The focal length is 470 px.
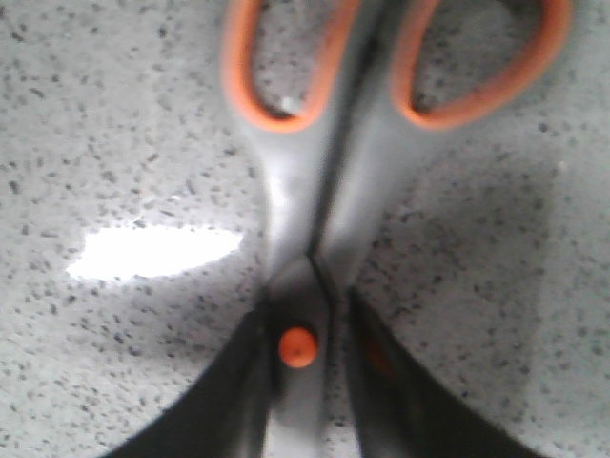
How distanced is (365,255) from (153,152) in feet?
0.195

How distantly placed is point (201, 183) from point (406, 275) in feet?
0.190

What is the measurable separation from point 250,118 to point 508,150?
0.064m

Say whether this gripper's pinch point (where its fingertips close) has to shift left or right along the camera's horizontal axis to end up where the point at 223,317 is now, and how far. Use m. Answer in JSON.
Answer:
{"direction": "left", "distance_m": 0.024}

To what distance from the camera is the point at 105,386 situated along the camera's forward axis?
13.0 cm

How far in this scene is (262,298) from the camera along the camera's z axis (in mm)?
124

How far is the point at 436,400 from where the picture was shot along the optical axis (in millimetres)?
75

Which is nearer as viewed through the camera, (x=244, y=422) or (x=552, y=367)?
(x=244, y=422)

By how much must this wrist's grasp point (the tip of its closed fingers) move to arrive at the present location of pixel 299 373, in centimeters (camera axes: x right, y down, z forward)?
(-0.4, 0.9, 0.8)

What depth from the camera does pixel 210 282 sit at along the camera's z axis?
12.4 centimetres

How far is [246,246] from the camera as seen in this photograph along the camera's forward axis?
122mm

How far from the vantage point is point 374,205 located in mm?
115

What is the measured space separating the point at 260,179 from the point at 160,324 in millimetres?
48

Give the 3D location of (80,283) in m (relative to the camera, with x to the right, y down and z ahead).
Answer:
(-0.058, 0.017, 0.125)

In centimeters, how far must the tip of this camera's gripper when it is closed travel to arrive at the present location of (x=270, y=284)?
1.9

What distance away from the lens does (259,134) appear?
115 millimetres

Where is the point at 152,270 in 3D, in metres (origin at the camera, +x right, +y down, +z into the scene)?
(-0.039, 0.014, 0.124)

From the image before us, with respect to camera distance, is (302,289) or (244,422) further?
(302,289)

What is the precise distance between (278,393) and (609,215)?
96 millimetres

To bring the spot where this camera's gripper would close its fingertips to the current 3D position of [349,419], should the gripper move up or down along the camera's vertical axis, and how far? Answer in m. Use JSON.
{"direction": "down", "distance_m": 0.023}

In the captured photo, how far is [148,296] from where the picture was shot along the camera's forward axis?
125mm

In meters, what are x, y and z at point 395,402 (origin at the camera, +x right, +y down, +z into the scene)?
(0.015, 0.029, 0.075)

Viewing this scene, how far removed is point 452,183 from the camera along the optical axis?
118mm
